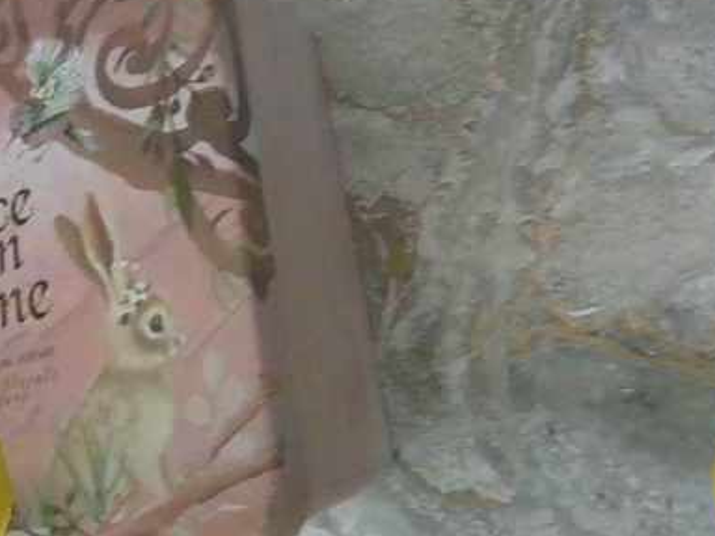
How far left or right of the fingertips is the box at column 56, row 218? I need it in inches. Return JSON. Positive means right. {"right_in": -3.4}
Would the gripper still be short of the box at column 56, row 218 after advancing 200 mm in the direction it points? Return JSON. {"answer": false}
